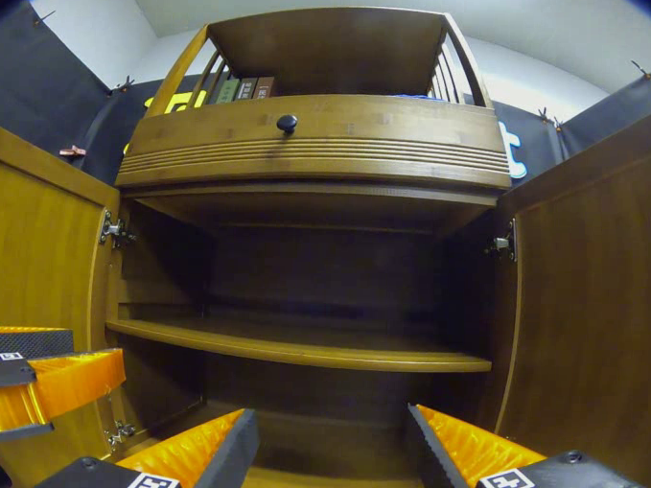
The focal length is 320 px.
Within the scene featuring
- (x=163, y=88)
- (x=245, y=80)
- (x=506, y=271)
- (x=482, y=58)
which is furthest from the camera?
(x=482, y=58)

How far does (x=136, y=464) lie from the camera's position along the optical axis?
67 millimetres

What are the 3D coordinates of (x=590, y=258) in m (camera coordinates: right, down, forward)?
(0.220, 0.006, 0.186)

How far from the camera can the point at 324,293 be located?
0.647 metres

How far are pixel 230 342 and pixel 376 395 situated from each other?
1.406ft

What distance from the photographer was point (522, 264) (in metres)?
0.293

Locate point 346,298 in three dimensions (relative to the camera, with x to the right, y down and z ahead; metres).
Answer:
(0.045, 0.131, 0.641)

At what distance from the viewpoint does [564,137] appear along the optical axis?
993 millimetres

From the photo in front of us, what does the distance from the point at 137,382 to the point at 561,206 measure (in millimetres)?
652

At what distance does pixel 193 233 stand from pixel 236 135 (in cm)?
31.0

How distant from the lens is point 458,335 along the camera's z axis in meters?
0.458

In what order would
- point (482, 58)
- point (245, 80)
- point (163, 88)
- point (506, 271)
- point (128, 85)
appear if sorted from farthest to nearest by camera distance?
point (482, 58) → point (128, 85) → point (245, 80) → point (163, 88) → point (506, 271)

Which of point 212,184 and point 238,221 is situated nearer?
point 212,184

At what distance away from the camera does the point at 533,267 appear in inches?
10.65

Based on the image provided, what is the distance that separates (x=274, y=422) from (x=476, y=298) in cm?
55.0

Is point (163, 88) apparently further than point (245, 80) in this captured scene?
No

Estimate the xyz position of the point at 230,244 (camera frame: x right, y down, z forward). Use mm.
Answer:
(-221, -3, 695)

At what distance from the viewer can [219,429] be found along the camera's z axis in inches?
4.34

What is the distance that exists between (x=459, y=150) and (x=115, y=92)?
1.443m

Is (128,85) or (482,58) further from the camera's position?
(482,58)

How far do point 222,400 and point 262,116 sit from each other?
690 mm

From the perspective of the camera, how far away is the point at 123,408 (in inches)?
13.80

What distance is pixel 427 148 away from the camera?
36.2 cm
